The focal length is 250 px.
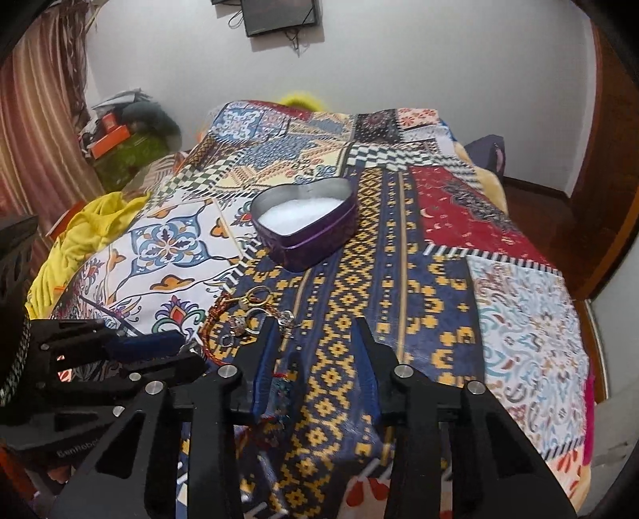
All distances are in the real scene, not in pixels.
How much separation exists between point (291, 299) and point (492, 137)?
1.447 m

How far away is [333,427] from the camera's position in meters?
0.108

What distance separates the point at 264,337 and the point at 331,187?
6.94 inches

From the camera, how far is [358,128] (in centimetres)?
66.2

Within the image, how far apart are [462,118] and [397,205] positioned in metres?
1.403

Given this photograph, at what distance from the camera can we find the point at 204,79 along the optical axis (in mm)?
1129

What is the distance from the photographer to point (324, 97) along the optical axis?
46.29 inches

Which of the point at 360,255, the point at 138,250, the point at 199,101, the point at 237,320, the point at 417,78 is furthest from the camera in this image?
the point at 199,101

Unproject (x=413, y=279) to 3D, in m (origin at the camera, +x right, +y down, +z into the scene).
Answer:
(0.071, 0.011, 0.163)

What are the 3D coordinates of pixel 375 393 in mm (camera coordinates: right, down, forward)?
(21, 42, 70)

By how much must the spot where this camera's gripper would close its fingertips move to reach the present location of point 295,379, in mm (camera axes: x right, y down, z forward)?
(-10, 31, 4)

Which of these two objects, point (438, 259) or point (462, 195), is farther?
point (462, 195)

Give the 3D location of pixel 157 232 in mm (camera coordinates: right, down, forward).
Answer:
(-179, -37, 244)

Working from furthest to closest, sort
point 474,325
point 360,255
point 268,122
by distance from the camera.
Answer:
point 268,122 > point 360,255 > point 474,325

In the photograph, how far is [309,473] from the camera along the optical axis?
88mm

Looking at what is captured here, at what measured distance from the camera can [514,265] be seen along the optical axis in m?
0.157

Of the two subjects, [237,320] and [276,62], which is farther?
[276,62]

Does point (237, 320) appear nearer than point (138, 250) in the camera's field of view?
Yes

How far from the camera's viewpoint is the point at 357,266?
0.607 feet

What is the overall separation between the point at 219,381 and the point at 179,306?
0.461 ft

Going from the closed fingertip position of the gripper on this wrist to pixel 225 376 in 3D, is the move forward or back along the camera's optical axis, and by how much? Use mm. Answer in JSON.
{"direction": "back", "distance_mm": 55}

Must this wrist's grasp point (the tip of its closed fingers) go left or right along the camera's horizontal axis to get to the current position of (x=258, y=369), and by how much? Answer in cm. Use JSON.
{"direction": "left", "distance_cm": 2.0}

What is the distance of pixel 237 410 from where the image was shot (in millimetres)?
62

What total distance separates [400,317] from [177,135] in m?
1.940

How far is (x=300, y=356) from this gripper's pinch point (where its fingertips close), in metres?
0.025

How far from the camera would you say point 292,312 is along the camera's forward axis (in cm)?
16.8

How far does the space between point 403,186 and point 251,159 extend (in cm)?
24.0
